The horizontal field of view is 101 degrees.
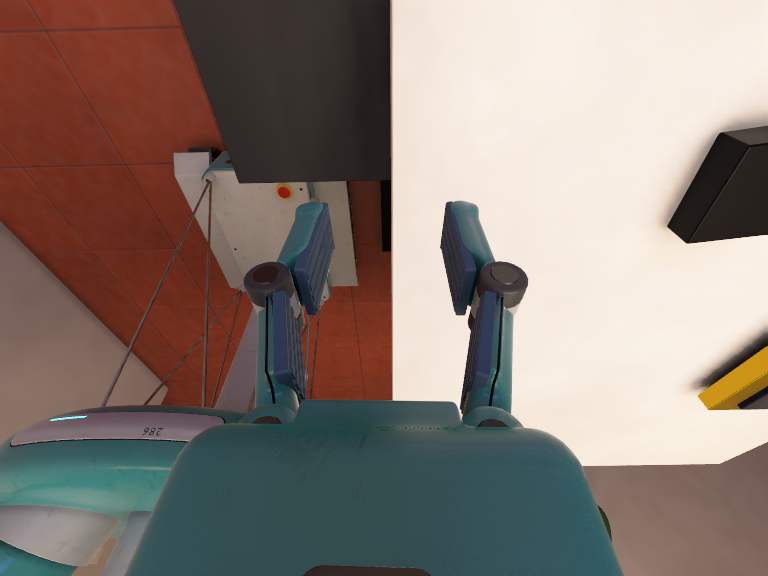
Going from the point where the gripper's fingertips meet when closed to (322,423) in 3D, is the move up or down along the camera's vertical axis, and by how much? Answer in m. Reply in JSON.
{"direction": "down", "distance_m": 0.045}

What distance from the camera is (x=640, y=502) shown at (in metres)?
2.572

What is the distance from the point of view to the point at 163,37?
82.9 centimetres

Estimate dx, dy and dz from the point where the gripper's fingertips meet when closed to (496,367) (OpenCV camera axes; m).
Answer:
(0.027, 0.039, -0.057)

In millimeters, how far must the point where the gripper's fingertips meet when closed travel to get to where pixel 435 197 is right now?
174

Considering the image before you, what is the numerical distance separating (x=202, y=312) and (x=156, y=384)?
0.833 metres

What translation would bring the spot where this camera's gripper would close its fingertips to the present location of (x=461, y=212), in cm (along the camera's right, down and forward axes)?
(3.0, -1.1, -0.9)

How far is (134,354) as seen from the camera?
6.018 feet

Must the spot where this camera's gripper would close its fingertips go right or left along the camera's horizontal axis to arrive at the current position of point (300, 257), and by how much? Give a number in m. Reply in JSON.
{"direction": "left", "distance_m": 0.030}

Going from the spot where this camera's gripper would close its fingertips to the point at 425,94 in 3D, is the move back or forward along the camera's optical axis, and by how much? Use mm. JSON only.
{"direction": "forward", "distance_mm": 97}

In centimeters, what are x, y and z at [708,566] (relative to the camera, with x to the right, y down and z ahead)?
(234.0, 200.8, 228.9)

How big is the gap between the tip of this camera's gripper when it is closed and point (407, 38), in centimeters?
16.4

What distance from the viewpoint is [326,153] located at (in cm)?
55.8

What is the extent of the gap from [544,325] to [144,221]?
4.640 feet

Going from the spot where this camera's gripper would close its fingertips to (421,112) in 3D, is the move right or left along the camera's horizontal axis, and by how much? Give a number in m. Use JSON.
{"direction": "right", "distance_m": 0.027}

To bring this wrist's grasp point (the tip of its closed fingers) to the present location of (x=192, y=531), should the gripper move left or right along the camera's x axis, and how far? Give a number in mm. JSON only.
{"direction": "left", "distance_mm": 28}

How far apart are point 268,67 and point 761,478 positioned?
4.455 metres

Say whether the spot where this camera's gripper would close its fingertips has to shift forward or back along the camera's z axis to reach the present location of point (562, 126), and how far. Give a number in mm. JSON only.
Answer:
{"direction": "forward", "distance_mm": 114}

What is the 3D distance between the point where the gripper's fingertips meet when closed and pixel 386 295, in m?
1.377

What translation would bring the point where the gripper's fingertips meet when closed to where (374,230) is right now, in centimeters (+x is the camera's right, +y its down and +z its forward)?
(-3.9, -20.8, 111.8)
